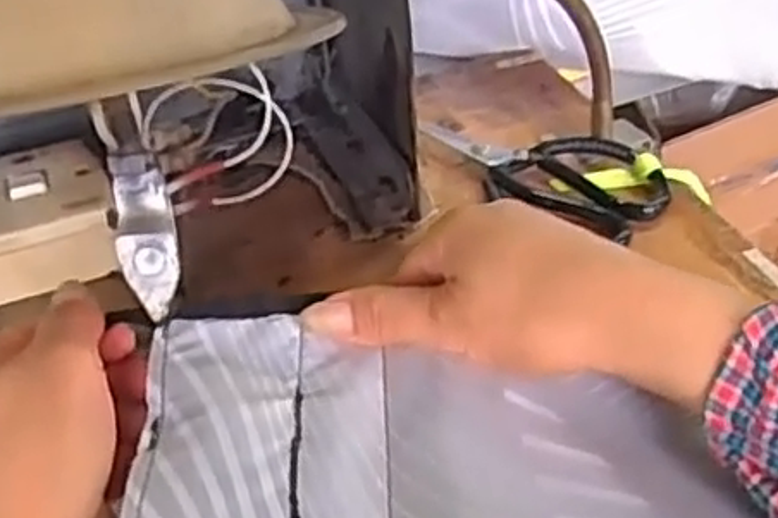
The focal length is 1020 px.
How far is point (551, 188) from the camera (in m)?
0.619
